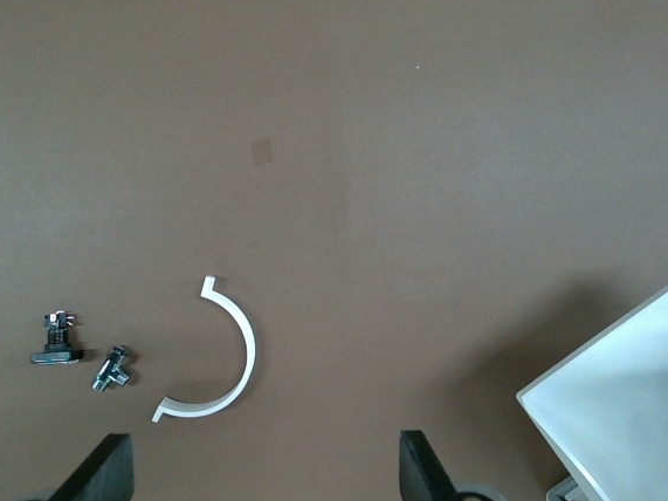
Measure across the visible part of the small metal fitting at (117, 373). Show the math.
Actual size ≈ 3.6 cm
Endpoints: (102, 365), (127, 379)
Apparent size = √((127 - 102)² + (379 - 365)²) = 29 px
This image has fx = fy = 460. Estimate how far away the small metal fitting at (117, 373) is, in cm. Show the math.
Distance from the camera = focal length × actual size / apparent size = 460 × 3.6 / 29 = 57.1 cm
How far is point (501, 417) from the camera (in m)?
0.573
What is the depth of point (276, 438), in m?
0.579
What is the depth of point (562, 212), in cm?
55.3
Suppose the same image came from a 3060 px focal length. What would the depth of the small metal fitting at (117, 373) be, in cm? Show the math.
Distance from the camera = focal length × actual size / apparent size = 3060 × 3.6 / 29 = 379.9 cm
